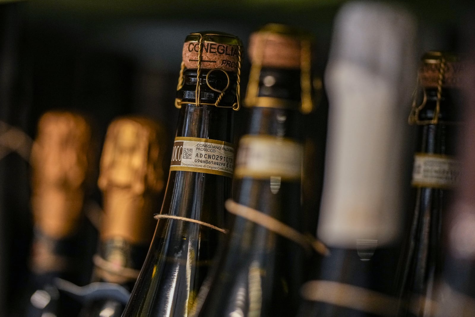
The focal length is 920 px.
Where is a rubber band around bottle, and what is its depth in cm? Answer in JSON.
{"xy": [276, 226], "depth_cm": 47.6}
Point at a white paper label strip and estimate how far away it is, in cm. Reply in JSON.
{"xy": [269, 157], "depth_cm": 45.6}
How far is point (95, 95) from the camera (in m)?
0.66
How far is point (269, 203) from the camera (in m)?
0.47
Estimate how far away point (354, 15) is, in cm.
41.1
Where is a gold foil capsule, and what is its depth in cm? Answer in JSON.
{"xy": [60, 172], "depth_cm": 58.5}
